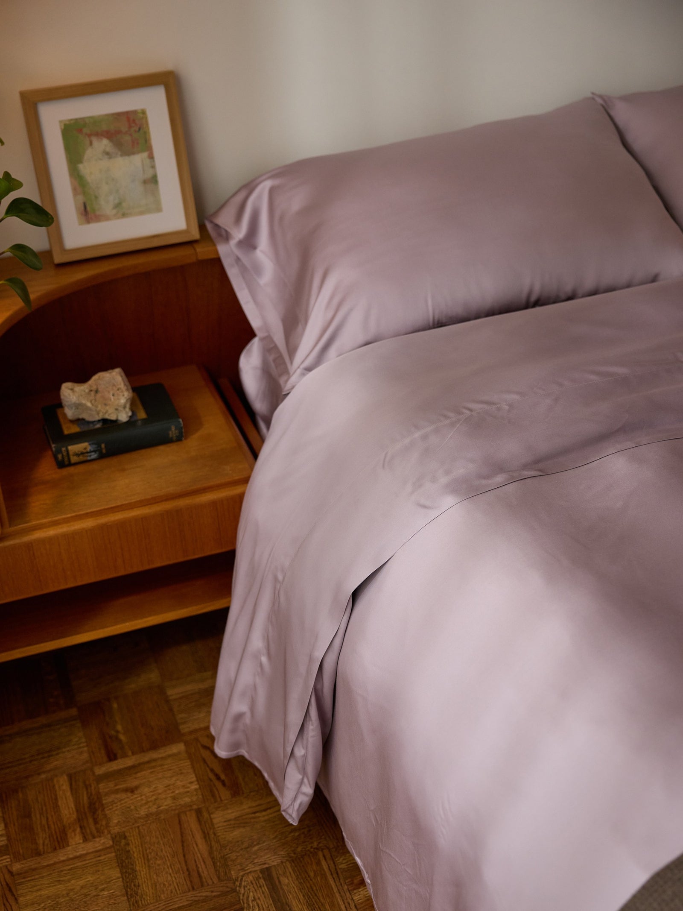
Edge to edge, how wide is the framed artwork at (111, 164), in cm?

Probably around 26.0 cm.

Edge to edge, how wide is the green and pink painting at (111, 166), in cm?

Probably around 14.8 cm.

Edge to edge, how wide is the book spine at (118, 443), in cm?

Probably around 4.1 cm.

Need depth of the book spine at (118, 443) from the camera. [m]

2.338 m, roughly.

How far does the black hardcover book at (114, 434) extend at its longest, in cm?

Approximately 21.6 cm.

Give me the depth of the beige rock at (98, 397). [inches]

92.6 in from the camera.

